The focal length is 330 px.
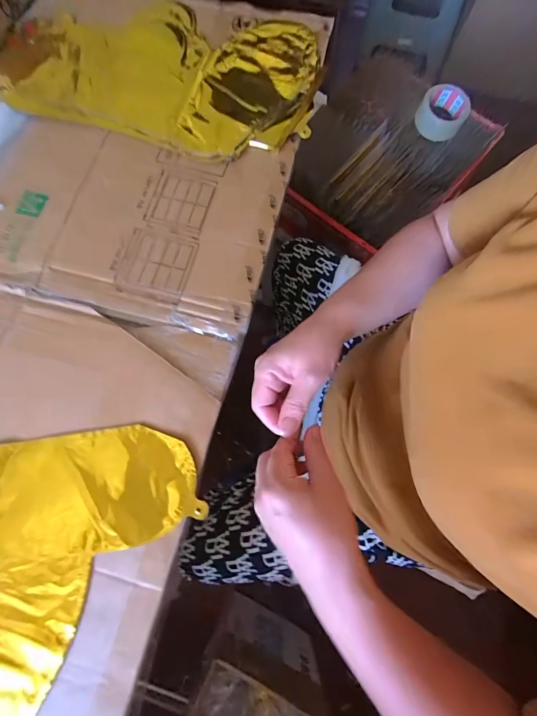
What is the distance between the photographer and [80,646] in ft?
0.939

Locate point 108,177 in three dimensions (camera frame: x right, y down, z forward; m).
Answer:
(-0.202, -0.227, 0.412)

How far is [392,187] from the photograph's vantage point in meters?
0.715

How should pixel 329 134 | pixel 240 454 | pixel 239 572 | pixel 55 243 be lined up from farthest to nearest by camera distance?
pixel 240 454
pixel 329 134
pixel 239 572
pixel 55 243

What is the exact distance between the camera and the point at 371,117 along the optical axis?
766 mm

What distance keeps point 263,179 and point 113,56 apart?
34.5cm

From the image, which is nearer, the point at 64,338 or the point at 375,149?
the point at 64,338

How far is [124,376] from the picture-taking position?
341 millimetres

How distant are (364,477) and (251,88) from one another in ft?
1.753

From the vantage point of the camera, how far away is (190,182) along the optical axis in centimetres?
41.0

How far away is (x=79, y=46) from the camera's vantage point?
492 millimetres

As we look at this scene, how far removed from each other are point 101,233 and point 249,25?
40.6cm

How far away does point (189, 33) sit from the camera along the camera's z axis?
48.7 cm

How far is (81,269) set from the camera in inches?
15.00

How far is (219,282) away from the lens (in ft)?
1.245

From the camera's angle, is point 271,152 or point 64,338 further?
point 271,152

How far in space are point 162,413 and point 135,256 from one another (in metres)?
0.188

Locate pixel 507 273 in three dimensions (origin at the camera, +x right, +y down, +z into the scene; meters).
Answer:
(0.163, -0.058, 0.224)

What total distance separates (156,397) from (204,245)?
0.187 metres

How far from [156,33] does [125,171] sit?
0.262 m

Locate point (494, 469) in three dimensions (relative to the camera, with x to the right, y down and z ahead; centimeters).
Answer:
(13.7, 6.7, 19.9)

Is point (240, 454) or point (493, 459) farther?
point (240, 454)

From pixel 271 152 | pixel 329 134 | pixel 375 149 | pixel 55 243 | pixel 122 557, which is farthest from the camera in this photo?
pixel 329 134
